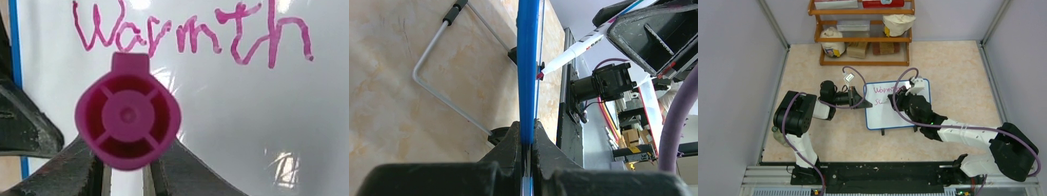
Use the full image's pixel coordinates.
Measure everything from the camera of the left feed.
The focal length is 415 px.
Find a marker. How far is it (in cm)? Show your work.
Position in the image: (126, 122)
Endpoints: (99, 78), (161, 153)
Size in the image = sqrt((161 - 99)**2 + (153 - 78)**2) = 97 px
Physical size ~ 1.7 cm
Distance from the camera = focal length * physical size / size in the image = 415 * 1.7 / 97 = 7.3 cm
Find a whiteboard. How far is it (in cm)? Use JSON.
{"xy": [258, 110], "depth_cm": 17.2}
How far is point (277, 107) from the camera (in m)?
0.168
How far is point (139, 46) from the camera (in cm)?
19.9
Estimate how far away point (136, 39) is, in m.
0.199
